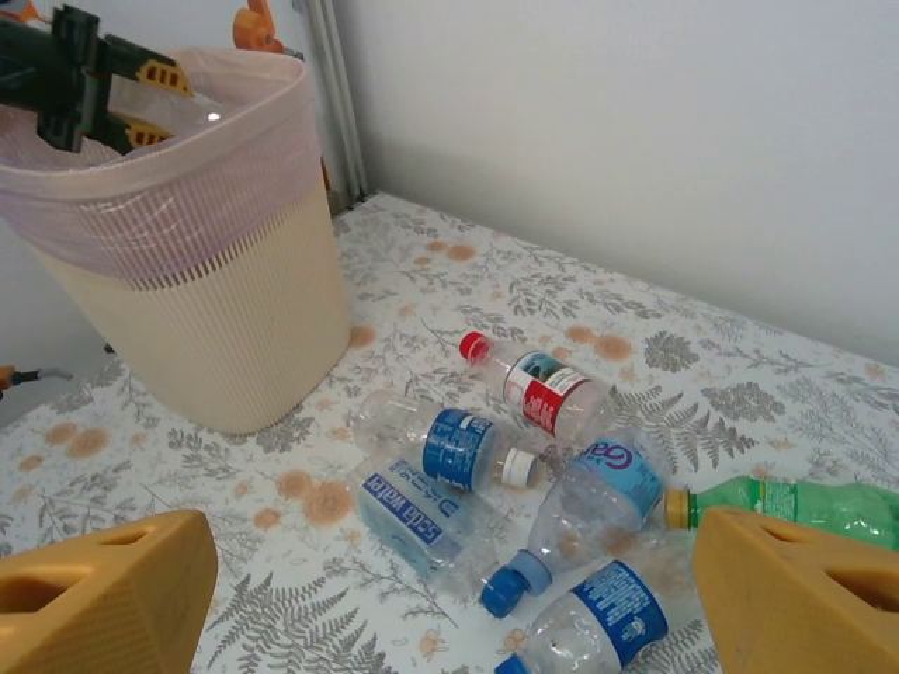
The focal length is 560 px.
Q1. Estimate how much forward motion is left before the fingertips draw even with the green bottle at <790, 503>. I need it in cm. Tell me briefly.
A1. Looks like 23.5 centimeters.

Q2. What's the forward offset of the red-capped bottle at <541, 388> from the fingertips along the tool axis? I need it in cm. Tell me briefly.
A2. Estimated 35.5 centimeters.

Q3. State the lateral offset of the green bottle at <790, 503> with respect to the gripper tips. I need it in cm. Tell me briefly.
A3. 24.6 centimeters to the right or so.

